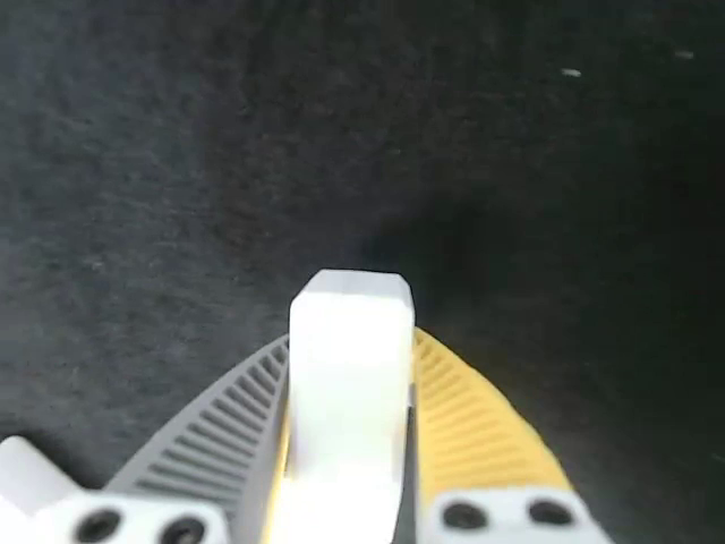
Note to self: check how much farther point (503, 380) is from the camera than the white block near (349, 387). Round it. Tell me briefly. Close to 0.03 m.
